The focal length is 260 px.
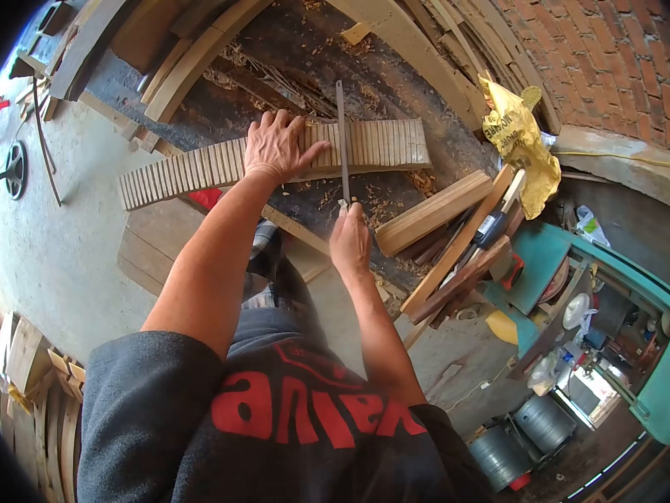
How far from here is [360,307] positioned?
0.411m

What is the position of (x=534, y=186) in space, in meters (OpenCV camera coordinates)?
(1.047, -0.352, 1.028)

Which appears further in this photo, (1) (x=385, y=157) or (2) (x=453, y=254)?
(2) (x=453, y=254)

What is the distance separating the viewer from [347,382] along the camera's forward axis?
252 millimetres

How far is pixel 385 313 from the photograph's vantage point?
1.345ft

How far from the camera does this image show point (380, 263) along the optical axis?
0.567 meters

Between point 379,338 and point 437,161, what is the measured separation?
0.380 meters

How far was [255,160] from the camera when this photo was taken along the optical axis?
0.367m

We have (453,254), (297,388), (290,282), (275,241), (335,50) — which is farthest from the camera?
(290,282)

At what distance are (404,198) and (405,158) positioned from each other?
94 millimetres

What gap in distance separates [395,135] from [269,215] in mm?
302

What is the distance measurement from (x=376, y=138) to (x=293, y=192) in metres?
0.179

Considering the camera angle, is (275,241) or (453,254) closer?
(453,254)

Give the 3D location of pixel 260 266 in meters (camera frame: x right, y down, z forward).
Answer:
(-0.175, 0.034, 0.583)

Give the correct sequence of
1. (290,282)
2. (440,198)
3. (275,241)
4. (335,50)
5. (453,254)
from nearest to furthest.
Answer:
(335,50)
(440,198)
(453,254)
(275,241)
(290,282)

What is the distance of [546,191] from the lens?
39.70 inches

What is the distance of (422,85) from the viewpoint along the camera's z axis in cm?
42.6

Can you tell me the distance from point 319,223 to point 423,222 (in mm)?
206

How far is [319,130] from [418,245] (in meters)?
0.308

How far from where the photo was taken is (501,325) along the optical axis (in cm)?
199.8

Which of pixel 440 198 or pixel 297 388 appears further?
pixel 440 198

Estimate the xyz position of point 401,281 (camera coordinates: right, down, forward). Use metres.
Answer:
(0.156, 0.070, 0.597)

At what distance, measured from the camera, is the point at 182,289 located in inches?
6.53
